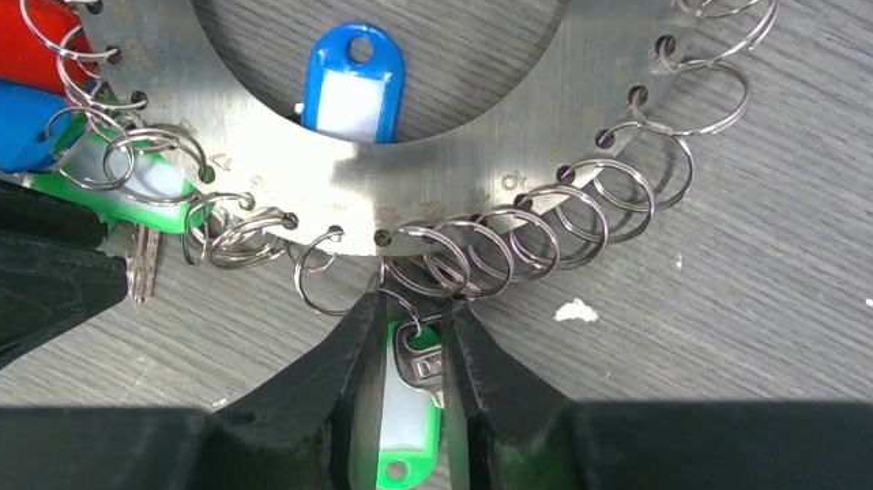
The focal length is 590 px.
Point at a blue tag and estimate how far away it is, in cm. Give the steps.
Position in the image: (352, 104)
Edges: (345, 138), (364, 24)
Size in pixels = √((364 - 345)² + (138 - 24)²) = 116 px
Physical size ≈ 2.6 cm
Distance = focal length · physical size / size in pixels = 590 · 2.6 / 116 = 13.2 cm
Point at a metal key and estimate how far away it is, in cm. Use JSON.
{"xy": [147, 241], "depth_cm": 15.8}
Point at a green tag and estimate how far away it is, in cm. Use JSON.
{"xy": [411, 417], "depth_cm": 16.0}
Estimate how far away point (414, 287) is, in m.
0.146
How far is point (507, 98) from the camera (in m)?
0.130
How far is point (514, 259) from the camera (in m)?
0.141
